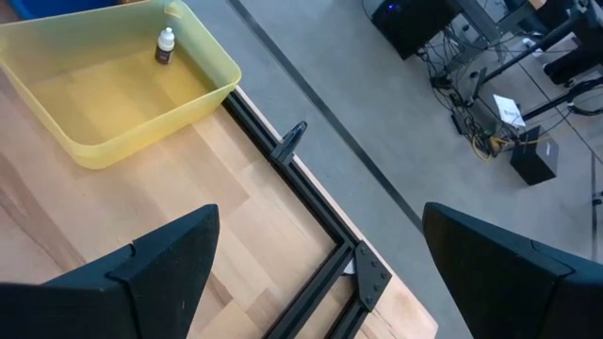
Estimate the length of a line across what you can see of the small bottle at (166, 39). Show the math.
True span ≈ 4.5 cm
Edges: (161, 63), (170, 27)
Span in the image = √((170 − 161)² + (63 − 27)²) = 37 px
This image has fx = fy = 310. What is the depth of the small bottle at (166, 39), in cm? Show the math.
Depth = focal length × true span ÷ span in the image = 310 × 4.5 ÷ 37 = 37.7 cm
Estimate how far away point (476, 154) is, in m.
2.332
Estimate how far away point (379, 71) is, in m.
2.184
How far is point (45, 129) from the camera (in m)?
0.282
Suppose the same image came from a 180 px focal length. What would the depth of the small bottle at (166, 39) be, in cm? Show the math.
Depth = focal length × true span ÷ span in the image = 180 × 4.5 ÷ 37 = 21.9 cm
